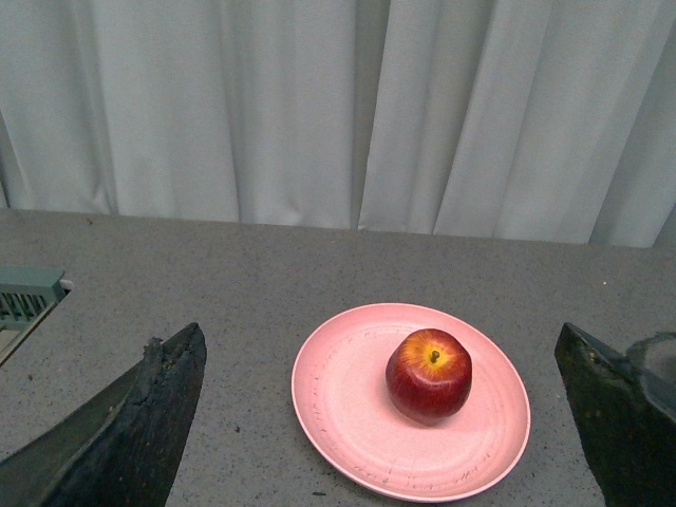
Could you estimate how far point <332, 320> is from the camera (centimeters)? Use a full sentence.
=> The z-distance from the camera to point <332, 320> is 47.3 cm.
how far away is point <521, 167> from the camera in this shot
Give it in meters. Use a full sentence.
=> Point <521, 167> appears at a camera distance of 0.646 m.
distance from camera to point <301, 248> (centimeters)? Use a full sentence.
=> From the lens, point <301, 248> is about 64.7 cm away.
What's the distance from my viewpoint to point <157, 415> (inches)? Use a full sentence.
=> The estimated depth of point <157, 415> from the camera is 3.0 in.
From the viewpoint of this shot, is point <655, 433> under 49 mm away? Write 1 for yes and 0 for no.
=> 0
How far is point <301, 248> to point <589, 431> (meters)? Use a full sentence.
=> Point <301, 248> and point <589, 431> sit about 0.573 m from each other.
